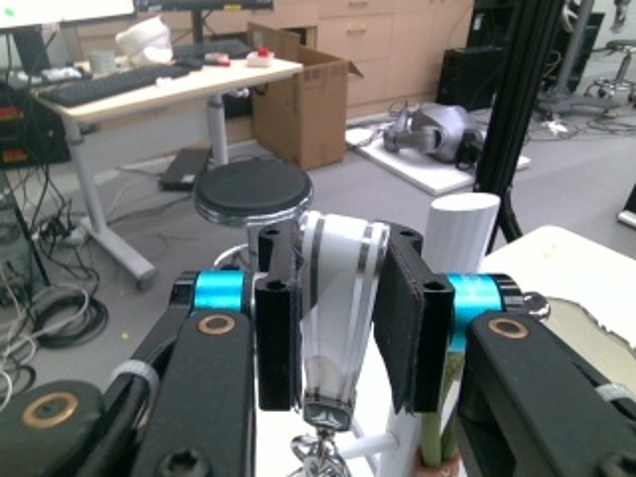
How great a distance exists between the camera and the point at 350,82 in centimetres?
277.4

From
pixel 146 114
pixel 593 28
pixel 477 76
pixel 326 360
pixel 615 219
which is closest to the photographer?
pixel 326 360

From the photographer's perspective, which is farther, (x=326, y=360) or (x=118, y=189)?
(x=118, y=189)

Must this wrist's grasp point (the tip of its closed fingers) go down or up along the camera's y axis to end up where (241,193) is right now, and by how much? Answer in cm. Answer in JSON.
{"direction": "up", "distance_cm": 12.1}

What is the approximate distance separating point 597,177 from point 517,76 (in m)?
1.412

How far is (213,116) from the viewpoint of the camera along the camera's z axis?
1.721 metres

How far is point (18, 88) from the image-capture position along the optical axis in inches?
46.22

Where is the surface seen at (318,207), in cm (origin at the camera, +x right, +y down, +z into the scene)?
(0.1, -13.8, 194.5)

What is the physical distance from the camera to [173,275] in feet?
4.931

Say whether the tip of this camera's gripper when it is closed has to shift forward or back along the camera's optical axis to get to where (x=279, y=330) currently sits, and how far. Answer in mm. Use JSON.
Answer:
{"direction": "back", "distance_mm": 33}

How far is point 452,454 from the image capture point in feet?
0.624

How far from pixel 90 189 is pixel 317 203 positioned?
935 mm

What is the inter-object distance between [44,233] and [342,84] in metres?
1.499

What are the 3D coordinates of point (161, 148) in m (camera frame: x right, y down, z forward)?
(-0.630, -0.364, 1.706)

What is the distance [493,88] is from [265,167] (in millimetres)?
2533

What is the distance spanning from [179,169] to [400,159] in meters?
1.145

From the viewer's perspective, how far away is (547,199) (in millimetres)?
2063

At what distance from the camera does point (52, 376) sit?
112.5 centimetres

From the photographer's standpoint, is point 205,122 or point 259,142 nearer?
point 205,122

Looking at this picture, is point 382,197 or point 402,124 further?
point 402,124

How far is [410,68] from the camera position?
9.766ft

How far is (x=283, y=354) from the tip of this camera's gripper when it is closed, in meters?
0.037

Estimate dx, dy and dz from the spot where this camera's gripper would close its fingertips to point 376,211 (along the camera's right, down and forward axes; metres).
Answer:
(0.251, -0.125, 1.807)

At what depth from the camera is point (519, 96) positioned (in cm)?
120.1

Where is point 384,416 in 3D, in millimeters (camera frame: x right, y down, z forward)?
(55, 148, 362)

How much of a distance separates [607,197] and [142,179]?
2.251m

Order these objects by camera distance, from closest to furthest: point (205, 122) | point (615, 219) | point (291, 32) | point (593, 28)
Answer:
point (205, 122)
point (615, 219)
point (291, 32)
point (593, 28)
